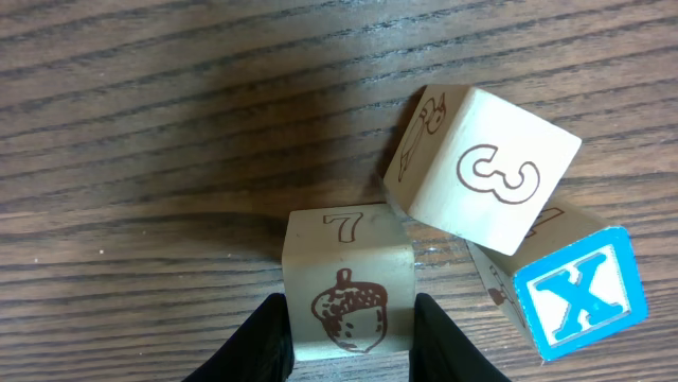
> If a loop walks image rows from top to bottom, which of the blue-faced cube at <566, 287> or the white picture cube at <483, 157> does it hit first?
The white picture cube.
> Trimming the image from the bottom edge upward, which of the white picture cube at <483, 157> or the blue-faced cube at <566, 287> stays visible longer?
The white picture cube.
